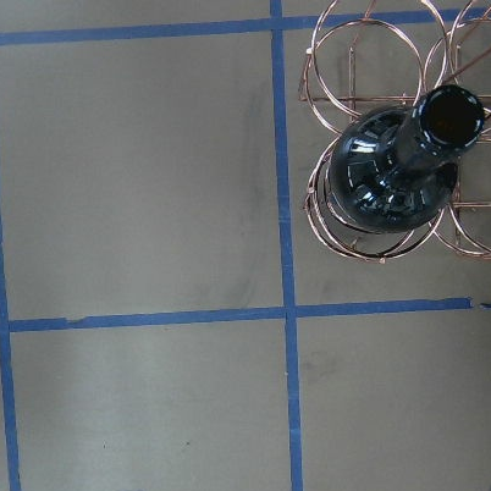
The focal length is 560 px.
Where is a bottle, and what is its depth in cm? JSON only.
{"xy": [395, 159], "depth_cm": 27.0}
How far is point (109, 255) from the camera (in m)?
0.476
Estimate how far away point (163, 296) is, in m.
0.478
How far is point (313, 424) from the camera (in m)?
0.485
